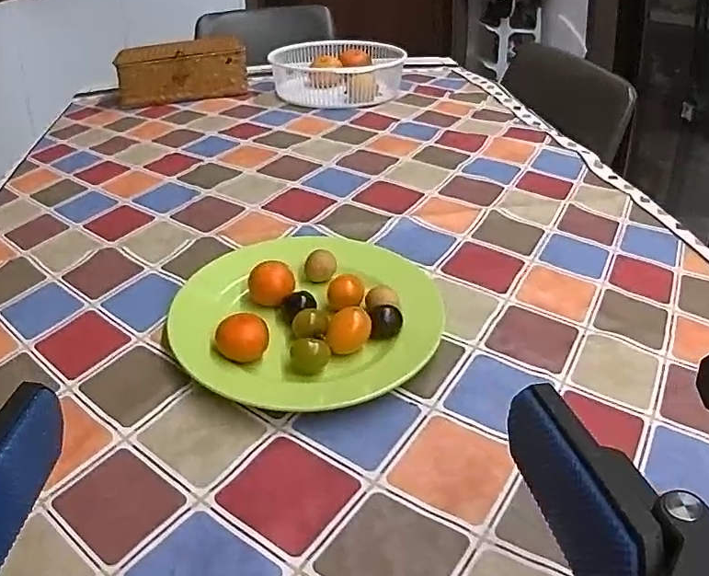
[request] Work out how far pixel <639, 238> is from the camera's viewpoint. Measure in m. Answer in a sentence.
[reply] The camera sees pixel <639, 238> at a depth of 0.59 m.
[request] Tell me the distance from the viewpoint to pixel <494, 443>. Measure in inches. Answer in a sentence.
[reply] The estimated depth of pixel <494, 443> from the camera is 14 in.
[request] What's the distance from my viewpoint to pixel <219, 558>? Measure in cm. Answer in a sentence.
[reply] The camera sees pixel <219, 558> at a depth of 29 cm.
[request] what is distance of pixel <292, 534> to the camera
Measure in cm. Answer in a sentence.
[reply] From the lens, pixel <292, 534> is about 31 cm away.
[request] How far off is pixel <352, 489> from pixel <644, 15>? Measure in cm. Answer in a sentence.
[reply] Taking depth into account, pixel <644, 15> and pixel <352, 489> are 205 cm apart.
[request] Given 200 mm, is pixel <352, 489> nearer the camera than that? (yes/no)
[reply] No
